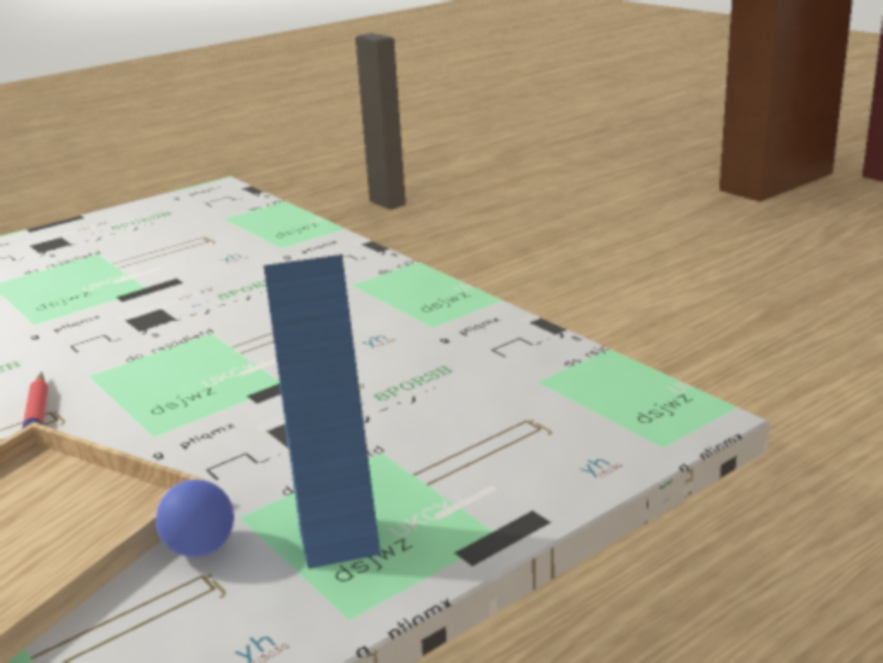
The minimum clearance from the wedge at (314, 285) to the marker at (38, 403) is 26.2 cm.
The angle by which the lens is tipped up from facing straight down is 64°.
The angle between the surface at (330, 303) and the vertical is 12°.
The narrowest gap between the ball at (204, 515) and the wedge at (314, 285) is 4.1 cm.
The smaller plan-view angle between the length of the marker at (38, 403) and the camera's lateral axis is 75°.
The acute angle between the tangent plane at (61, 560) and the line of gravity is 90°.
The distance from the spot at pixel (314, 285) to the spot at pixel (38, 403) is 35.3 cm.
